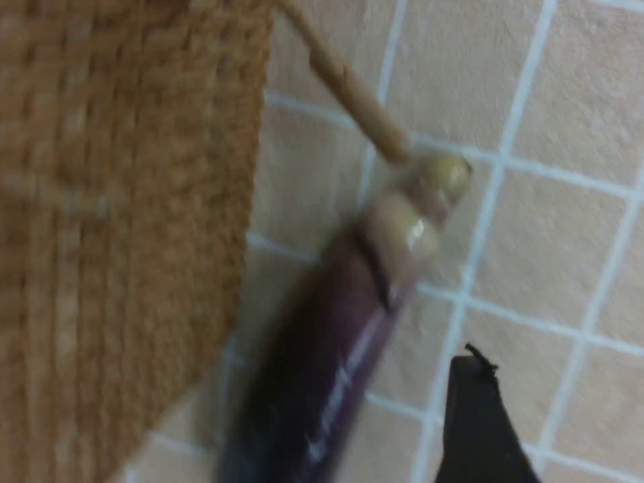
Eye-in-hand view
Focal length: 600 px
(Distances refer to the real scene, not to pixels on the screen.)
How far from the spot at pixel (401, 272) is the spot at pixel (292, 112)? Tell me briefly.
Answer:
Straight line: 6.4 centimetres.
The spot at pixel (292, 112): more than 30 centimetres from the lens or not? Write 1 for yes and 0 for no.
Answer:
0
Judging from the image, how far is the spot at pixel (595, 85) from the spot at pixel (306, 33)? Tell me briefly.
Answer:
~8.3 centimetres
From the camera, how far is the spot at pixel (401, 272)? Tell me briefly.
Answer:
Approximately 17.1 centimetres.
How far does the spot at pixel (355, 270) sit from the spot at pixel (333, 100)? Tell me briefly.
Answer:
Around 5.5 centimetres.
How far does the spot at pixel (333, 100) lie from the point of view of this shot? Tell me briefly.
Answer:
18.9 centimetres, roughly.
